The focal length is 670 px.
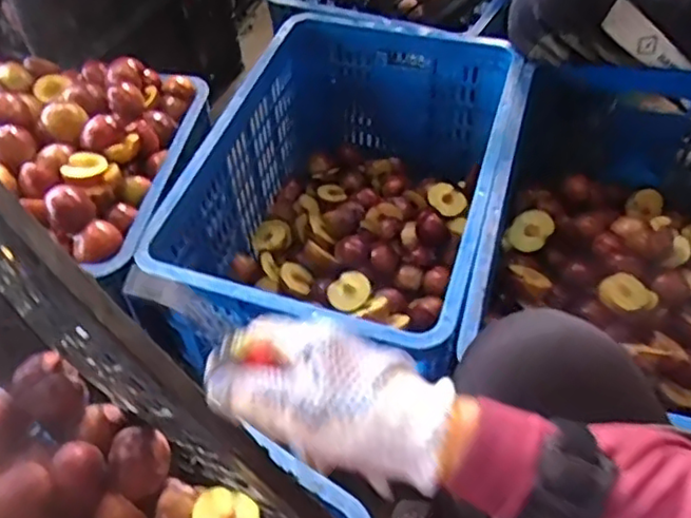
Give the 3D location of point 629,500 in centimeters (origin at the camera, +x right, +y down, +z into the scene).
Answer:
(14.1, 12.0, 34.1)

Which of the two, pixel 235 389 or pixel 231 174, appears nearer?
pixel 235 389

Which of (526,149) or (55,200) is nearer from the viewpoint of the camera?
(55,200)

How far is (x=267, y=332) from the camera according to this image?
40.5 cm

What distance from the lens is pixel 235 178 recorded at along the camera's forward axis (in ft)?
3.17

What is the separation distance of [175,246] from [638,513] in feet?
2.02

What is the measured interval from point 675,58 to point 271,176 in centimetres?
60.5

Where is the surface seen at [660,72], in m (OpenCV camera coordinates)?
(0.424, -0.252, 0.915)

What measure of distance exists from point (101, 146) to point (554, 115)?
2.124 ft

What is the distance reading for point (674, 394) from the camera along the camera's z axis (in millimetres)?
902

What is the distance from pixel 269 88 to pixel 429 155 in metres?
0.33

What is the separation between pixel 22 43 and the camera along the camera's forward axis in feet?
3.22

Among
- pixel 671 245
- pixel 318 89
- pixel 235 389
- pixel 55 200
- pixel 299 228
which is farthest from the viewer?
pixel 318 89

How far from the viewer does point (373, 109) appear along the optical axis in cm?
116.1

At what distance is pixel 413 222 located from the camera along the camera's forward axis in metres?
1.07

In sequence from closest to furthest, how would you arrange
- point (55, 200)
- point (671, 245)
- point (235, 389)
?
point (235, 389) < point (55, 200) < point (671, 245)

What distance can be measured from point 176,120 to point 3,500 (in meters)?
0.52

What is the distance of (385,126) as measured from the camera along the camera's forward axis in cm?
118.0

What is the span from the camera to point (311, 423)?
360 millimetres

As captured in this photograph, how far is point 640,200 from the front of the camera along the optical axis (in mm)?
1089

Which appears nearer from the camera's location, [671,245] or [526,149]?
[671,245]

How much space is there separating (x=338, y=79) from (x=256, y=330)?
0.82m

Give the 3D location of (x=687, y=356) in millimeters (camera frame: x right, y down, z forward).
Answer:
(451, 128, 905)
